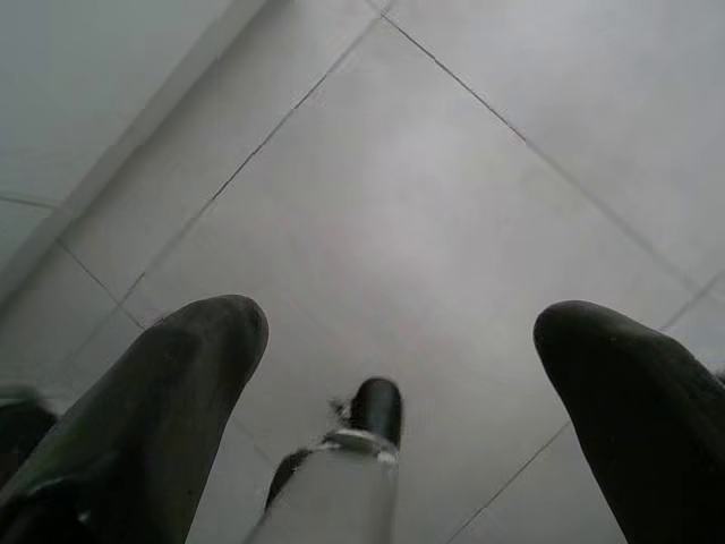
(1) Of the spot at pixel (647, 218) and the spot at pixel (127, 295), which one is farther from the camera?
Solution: The spot at pixel (127, 295)
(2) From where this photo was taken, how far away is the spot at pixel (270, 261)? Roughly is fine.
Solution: About 26 in
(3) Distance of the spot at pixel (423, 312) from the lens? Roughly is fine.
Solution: About 25 in
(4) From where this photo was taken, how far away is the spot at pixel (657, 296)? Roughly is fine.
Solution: About 23 in
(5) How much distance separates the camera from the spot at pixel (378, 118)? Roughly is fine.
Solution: About 25 in
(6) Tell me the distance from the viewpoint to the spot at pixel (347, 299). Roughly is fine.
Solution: About 25 in
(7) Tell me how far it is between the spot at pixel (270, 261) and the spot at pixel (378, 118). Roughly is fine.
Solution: About 10 in
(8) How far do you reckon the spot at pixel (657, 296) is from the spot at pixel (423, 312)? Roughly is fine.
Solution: About 12 in
